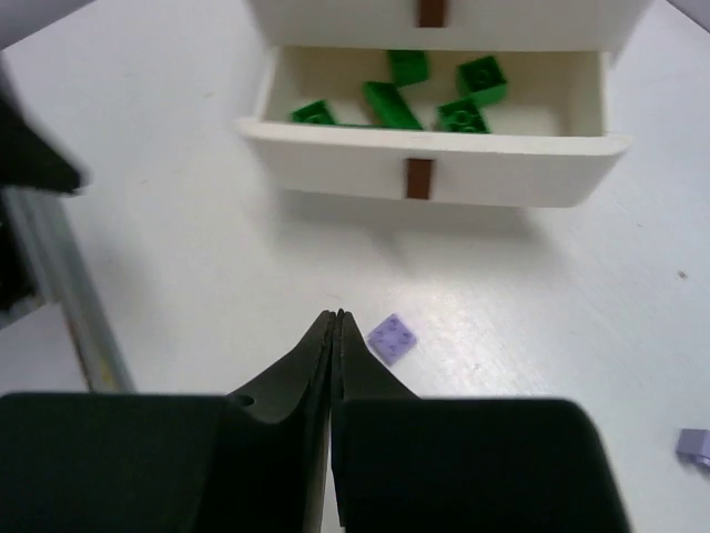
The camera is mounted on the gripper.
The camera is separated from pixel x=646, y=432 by 34.8 cm.
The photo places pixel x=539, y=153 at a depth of 27.3 cm.
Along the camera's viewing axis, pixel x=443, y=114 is 34.8 cm out.
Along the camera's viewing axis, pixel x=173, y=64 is 53.6 cm out.
